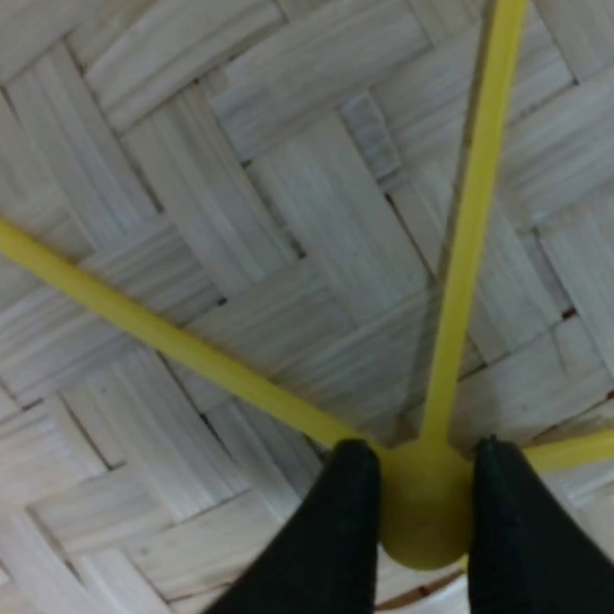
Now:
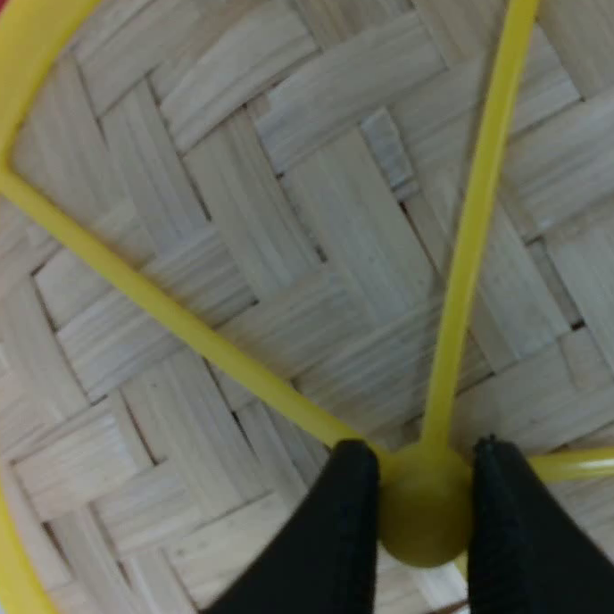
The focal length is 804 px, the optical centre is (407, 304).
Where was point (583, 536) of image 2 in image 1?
on the gripper
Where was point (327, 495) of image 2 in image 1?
on the gripper
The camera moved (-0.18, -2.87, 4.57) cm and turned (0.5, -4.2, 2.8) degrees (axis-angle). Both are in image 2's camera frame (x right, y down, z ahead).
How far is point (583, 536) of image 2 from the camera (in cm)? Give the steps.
In image 1: it moves with the camera, so can't triangulate
Depth by eye ≈ 8.9 cm
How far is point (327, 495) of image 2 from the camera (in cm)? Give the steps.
In image 1: it moves with the camera, so can't triangulate
Depth by eye ≈ 9.7 cm
